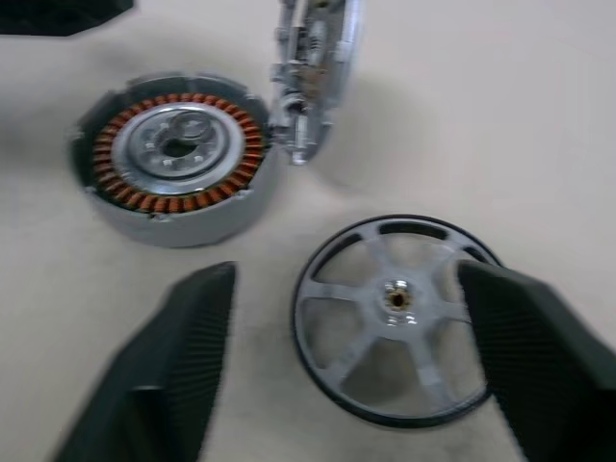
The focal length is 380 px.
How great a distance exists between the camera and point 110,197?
15.8cm

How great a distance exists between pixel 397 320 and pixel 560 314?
0.068m

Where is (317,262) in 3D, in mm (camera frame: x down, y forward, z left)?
(13, 155, -5)

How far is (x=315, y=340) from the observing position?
146 mm

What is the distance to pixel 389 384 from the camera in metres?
0.139

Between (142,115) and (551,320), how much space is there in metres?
0.182

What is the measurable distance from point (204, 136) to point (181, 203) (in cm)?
3.7

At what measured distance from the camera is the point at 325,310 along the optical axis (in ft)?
0.507

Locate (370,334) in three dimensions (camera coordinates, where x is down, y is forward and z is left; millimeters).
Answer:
(36, 133, -23)

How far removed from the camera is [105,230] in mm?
174

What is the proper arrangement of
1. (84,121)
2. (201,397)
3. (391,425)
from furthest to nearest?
(84,121) > (391,425) > (201,397)

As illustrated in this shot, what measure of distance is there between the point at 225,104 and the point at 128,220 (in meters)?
0.079

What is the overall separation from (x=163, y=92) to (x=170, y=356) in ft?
0.556

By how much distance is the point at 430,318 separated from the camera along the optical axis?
0.134 m

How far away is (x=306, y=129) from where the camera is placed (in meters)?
0.143

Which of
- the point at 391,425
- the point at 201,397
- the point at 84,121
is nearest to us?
the point at 201,397

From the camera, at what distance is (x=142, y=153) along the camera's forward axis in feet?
0.555

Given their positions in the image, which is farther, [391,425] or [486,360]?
[391,425]

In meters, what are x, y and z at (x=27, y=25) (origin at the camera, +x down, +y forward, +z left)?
(-0.074, 0.135, 0.100)

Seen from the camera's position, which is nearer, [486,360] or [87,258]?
[486,360]

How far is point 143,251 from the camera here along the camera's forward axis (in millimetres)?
169

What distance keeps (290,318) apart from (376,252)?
0.044m
